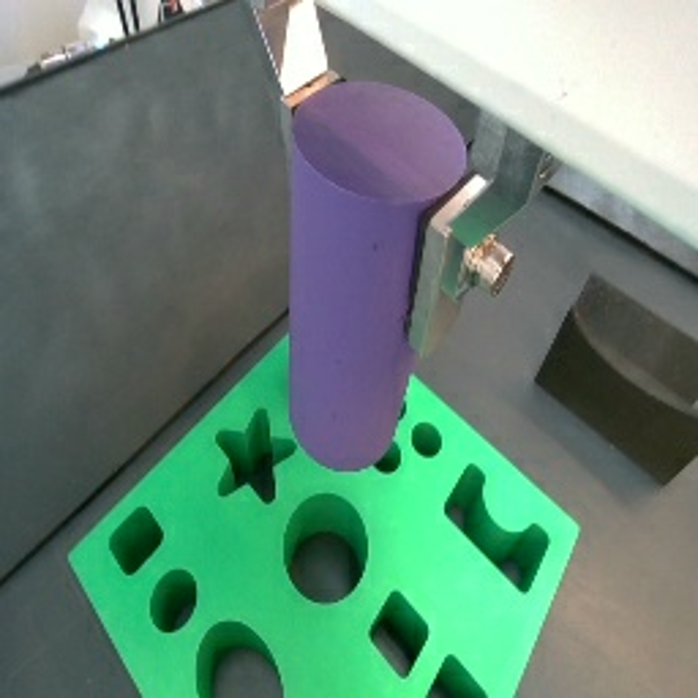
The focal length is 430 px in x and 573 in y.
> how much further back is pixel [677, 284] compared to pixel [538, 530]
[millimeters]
193 mm
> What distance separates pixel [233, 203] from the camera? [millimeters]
386 mm
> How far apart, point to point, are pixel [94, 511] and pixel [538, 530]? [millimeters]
319 mm
